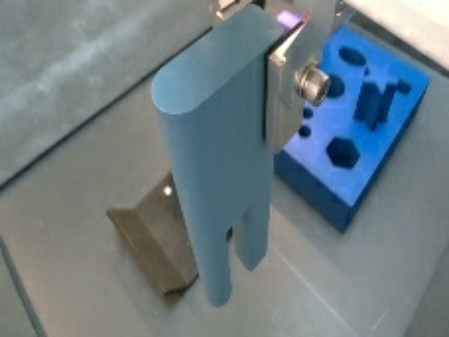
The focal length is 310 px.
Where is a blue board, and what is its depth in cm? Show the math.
Location: (341, 146)
Edge pixels: (301, 196), (386, 52)
Span in the image = √((386 - 301)² + (196 - 52)²) = 167 px
True span ≈ 23.2 cm
Distance from the camera = focal length × true span / span in the image = 310 × 23.2 / 167 = 43.1 cm
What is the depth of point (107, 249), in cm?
40.2
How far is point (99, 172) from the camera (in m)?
0.462
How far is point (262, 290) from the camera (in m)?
0.369
